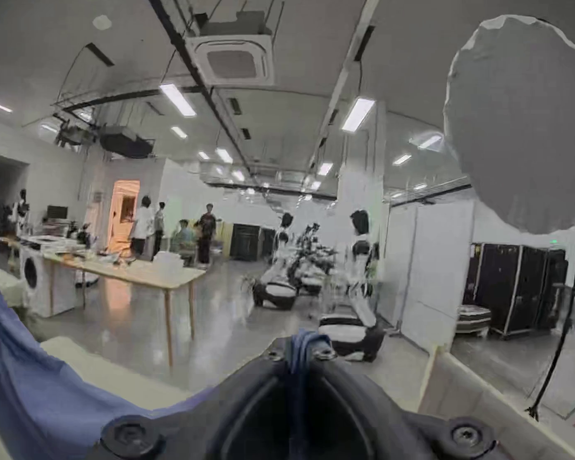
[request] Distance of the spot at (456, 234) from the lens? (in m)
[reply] 2.061 m
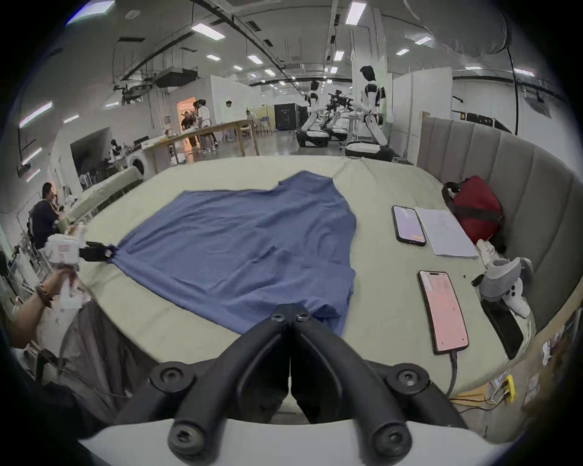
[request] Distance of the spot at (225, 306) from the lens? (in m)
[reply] 0.243 m
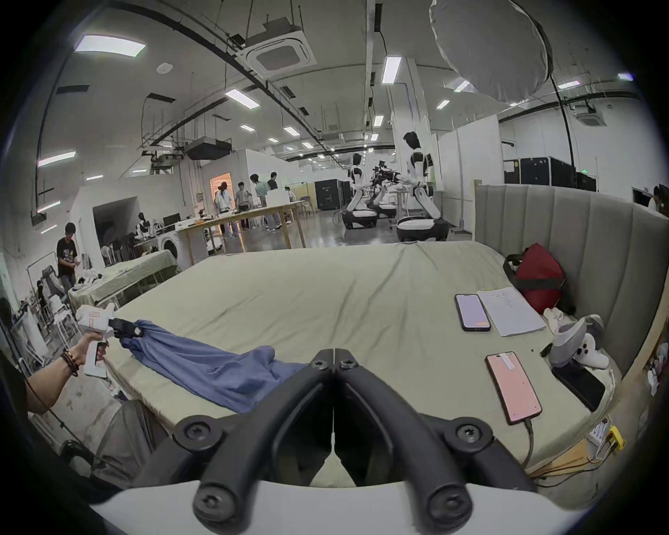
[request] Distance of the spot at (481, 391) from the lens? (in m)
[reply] 0.239 m
